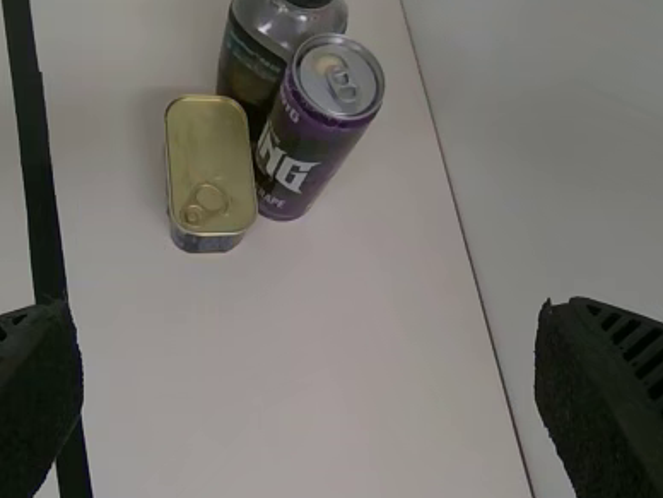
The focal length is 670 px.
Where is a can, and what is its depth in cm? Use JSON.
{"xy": [327, 105], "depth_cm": 36.7}
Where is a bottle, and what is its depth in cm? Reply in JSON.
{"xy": [289, 2], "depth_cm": 38.3}
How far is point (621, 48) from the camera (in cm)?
38.7
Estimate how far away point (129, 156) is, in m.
0.48
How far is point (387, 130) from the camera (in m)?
0.56
